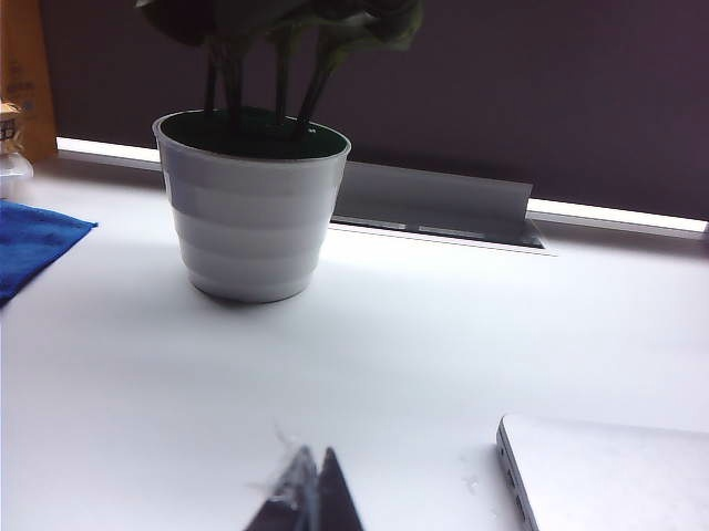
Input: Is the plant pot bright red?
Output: No, the pot is white.
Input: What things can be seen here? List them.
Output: Potted plant, blue cloth, flat white device, gripper tips, orange-brown item
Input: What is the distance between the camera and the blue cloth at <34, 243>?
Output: 47.6 cm
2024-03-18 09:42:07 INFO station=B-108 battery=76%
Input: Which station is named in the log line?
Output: B-108
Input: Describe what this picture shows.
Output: A white surface by a dark screen or blind holds a plant in a ridged pot, with a cloth at the left, a flat pale device at the lower right and the dark tips of a gripper at the bottom.
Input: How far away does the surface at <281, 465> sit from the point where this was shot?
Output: 29.2 cm
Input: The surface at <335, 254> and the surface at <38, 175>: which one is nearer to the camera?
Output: the surface at <335, 254>
